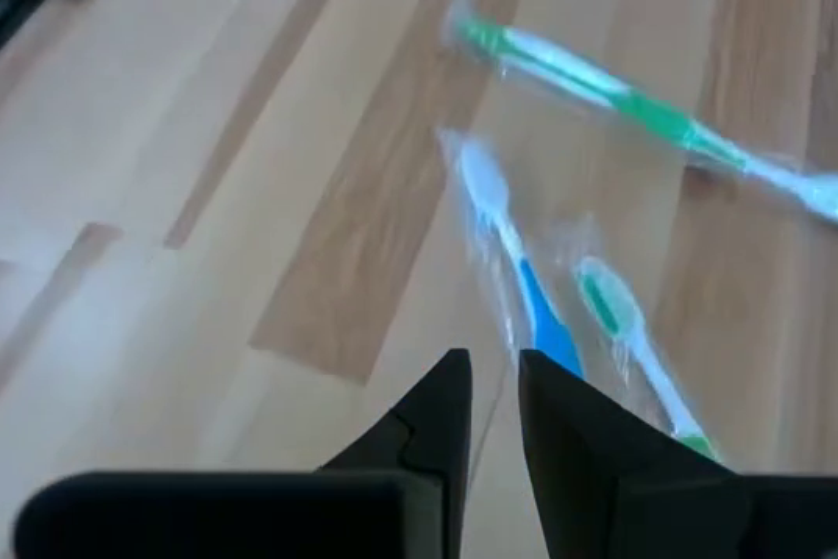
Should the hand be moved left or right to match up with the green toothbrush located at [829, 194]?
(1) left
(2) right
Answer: 2
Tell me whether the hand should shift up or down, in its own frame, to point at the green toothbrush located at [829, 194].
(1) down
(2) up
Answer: 2
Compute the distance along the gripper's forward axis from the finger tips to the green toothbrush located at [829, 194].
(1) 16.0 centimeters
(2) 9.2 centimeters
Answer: 2
